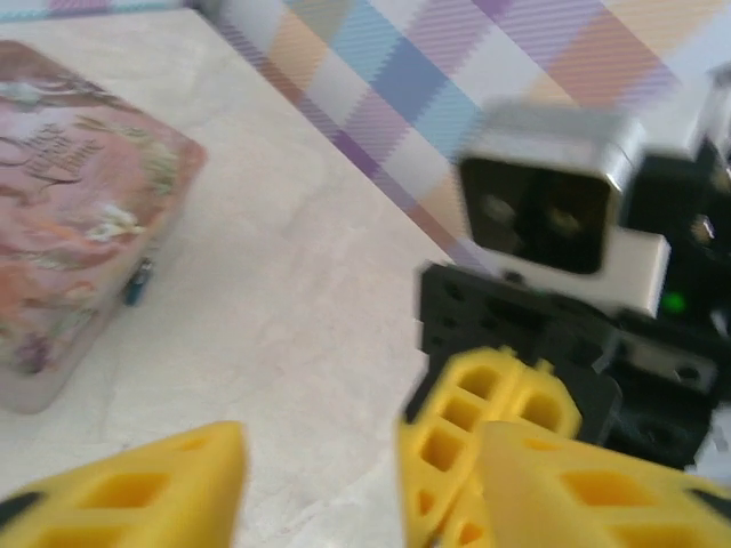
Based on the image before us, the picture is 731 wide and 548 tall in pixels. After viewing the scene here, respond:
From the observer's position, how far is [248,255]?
0.483 metres

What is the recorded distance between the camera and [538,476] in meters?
0.066

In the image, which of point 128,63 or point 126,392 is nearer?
point 126,392

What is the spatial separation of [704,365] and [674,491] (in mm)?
92

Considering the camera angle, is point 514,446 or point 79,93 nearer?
point 514,446

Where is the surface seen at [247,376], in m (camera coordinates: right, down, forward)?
(-0.102, 0.092, 0.408)

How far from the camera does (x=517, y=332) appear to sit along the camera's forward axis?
0.489 feet

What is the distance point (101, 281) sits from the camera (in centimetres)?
29.7

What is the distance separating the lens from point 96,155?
13.69 inches

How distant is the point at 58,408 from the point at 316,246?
308 mm

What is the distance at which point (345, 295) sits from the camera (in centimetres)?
52.5

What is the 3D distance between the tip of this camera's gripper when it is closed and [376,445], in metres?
0.371

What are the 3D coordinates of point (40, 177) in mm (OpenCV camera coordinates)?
(-226, -70, 315)

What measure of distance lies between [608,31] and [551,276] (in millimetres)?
512

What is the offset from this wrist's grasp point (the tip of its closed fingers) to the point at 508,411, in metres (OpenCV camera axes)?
(0.041, 0.003, 0.033)

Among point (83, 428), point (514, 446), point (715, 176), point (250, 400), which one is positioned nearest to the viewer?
point (514, 446)

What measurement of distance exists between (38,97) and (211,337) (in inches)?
9.33

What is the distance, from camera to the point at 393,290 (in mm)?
572

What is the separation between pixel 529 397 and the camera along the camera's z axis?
128mm

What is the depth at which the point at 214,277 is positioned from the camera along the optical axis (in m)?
0.445

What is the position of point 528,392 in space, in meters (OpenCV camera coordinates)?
(0.048, 0.033, 0.128)

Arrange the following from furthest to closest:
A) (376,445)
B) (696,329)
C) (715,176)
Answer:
(376,445)
(696,329)
(715,176)

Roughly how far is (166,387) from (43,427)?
85mm

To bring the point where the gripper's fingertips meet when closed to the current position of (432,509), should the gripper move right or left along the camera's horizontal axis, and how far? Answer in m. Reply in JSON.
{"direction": "right", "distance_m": 0.018}

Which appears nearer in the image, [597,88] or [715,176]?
[715,176]

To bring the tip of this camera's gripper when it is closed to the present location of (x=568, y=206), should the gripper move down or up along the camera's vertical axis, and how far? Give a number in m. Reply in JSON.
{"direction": "up", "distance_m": 0.053}

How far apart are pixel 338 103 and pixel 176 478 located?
28.41 inches
